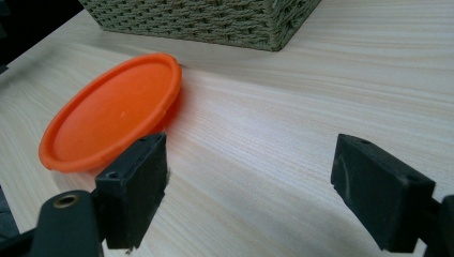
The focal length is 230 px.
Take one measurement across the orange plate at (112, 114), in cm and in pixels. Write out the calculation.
Physical size ≈ 14.2 cm
Edges: (45, 166), (176, 63)
Size in the image = √((176 - 45)² + (166 - 63)²) = 167 px
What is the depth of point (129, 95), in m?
0.251
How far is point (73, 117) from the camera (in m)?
0.251
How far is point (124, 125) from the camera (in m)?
0.223
